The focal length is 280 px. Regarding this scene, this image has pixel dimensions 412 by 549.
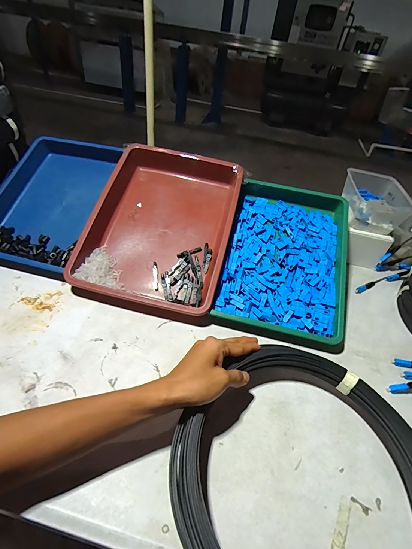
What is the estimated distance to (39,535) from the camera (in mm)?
453

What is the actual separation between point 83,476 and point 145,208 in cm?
47.7

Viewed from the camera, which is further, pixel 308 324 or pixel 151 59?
pixel 151 59

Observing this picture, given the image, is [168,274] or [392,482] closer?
[392,482]

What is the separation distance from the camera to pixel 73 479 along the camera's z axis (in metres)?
0.307

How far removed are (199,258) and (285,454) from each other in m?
0.349

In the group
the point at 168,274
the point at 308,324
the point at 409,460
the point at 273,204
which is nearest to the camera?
the point at 409,460

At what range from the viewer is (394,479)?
34.3 centimetres

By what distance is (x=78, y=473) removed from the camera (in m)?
0.310

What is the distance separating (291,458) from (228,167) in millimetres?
539

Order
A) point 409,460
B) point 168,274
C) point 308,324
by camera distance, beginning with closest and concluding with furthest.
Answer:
point 409,460, point 308,324, point 168,274

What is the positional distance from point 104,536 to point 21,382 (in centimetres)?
21.5

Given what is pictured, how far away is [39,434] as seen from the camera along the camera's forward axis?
10.39 inches

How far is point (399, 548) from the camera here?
0.297 meters

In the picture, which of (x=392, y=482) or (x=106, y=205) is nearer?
(x=392, y=482)

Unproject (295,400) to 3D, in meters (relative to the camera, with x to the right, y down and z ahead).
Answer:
(0.132, 0.187, 0.409)

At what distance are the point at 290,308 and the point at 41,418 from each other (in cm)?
39.1

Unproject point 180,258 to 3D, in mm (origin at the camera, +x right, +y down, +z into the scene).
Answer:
(-51, -31, 550)

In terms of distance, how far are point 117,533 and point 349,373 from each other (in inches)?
13.08

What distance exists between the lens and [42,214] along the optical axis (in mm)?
612

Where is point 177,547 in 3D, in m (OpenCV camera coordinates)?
(-0.029, 0.274, 0.278)

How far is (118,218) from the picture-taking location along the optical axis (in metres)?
0.582

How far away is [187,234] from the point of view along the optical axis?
57.9 cm
